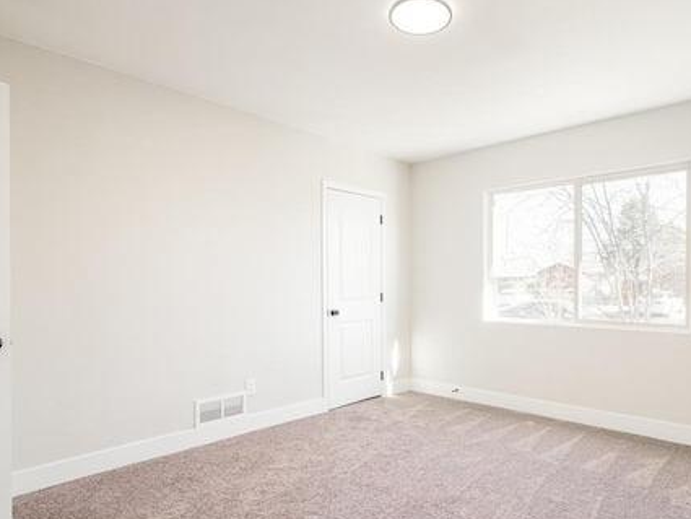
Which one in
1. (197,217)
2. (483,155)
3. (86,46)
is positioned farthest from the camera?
(483,155)

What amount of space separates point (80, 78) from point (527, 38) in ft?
9.13

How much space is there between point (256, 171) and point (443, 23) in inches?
80.9

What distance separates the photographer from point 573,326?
3.94 meters

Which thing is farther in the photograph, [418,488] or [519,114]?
[519,114]

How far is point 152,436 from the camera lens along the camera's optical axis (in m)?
3.31

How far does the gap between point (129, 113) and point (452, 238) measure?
3.21m

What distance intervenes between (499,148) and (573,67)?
168 cm

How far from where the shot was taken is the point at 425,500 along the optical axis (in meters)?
2.50

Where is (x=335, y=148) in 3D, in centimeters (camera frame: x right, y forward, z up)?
(-7, 469, 109)

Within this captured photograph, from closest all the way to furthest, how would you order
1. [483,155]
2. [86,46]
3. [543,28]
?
[543,28]
[86,46]
[483,155]

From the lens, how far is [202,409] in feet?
11.7

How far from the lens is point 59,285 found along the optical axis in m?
3.00

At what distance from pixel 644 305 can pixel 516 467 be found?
1812mm

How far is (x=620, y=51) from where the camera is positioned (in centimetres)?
272

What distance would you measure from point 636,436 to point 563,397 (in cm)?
66

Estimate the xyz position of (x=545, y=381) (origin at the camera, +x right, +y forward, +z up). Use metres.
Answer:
(1.90, 4.08, -1.15)

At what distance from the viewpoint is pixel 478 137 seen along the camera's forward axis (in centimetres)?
441

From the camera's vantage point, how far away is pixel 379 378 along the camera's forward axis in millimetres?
4975

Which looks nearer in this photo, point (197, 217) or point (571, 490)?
point (571, 490)

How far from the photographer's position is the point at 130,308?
329 cm

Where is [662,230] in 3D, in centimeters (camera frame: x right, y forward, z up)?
(259, 351, 23)

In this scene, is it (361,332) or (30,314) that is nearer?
(30,314)
